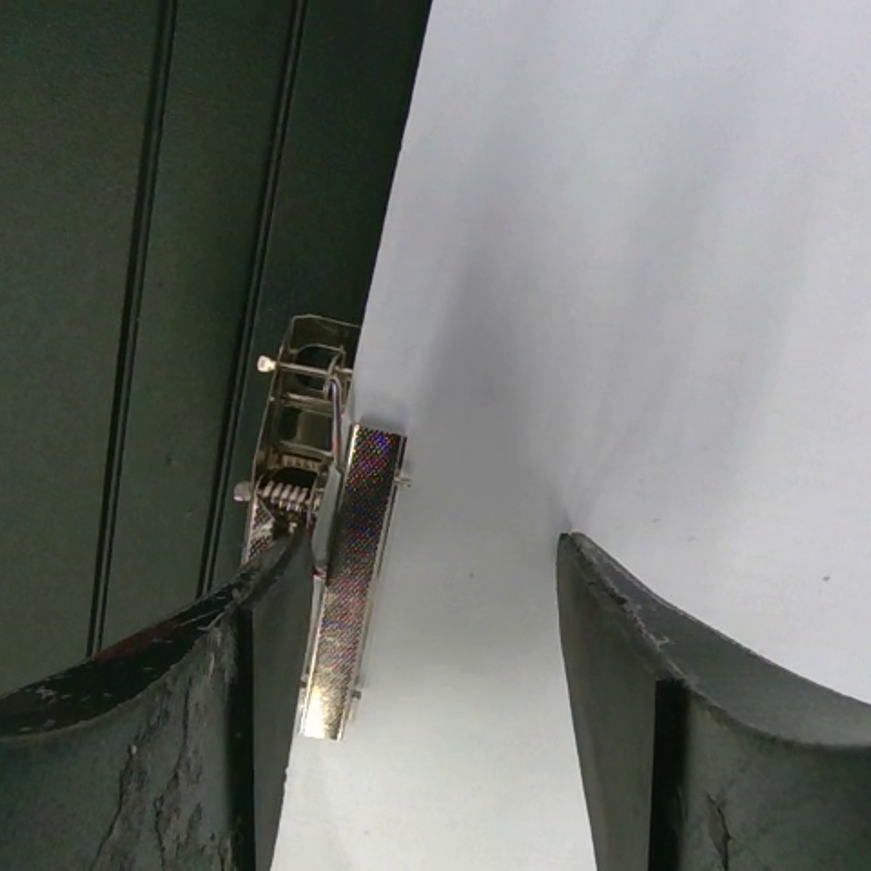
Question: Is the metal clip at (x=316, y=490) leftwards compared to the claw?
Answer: yes

